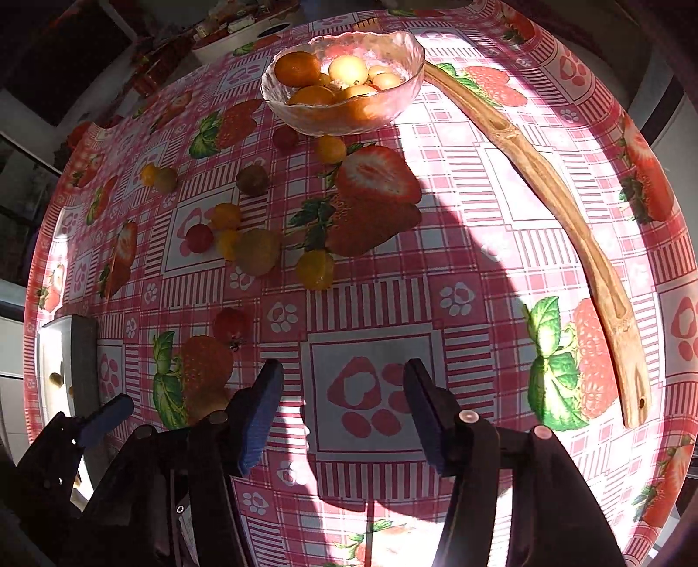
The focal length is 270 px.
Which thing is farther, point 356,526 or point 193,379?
point 193,379

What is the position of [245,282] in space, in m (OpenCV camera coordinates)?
(-0.062, -0.010, 0.164)

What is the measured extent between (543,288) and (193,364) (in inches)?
8.90

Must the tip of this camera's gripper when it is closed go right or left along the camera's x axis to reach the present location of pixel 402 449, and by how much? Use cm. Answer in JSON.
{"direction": "right", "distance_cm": 3.1}

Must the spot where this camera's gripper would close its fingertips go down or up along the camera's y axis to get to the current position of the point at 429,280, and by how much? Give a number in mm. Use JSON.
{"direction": "up", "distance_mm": 46}

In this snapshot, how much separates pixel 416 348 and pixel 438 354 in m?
0.012

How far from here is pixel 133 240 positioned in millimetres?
208

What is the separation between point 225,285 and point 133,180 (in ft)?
0.802

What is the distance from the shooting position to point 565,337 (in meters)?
0.113

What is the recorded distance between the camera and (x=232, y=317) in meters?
0.144

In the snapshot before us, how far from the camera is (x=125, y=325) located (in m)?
0.187

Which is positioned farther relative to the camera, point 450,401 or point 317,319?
point 317,319

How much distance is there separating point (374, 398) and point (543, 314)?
10.6 centimetres

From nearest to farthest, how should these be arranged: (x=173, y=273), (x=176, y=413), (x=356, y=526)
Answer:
(x=356, y=526)
(x=176, y=413)
(x=173, y=273)

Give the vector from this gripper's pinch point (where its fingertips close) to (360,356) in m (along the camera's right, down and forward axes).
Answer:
(0.008, -0.006, 0.009)

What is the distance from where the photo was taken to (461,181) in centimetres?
14.7

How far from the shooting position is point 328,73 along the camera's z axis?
0.556ft

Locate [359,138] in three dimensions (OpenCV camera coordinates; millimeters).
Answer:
(13, -117, 171)

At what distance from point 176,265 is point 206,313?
2.19 inches

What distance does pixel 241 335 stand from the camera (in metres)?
0.143

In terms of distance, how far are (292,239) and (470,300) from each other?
0.111m

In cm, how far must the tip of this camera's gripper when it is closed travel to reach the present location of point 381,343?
2.5

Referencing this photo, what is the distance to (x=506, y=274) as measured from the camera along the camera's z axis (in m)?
0.130

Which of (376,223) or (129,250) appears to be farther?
(129,250)

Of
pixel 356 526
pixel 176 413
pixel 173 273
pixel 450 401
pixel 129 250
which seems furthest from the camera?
pixel 129 250

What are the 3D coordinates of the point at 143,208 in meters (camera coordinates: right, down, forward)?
(-0.211, -0.096, 0.216)

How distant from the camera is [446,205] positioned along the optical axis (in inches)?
5.75
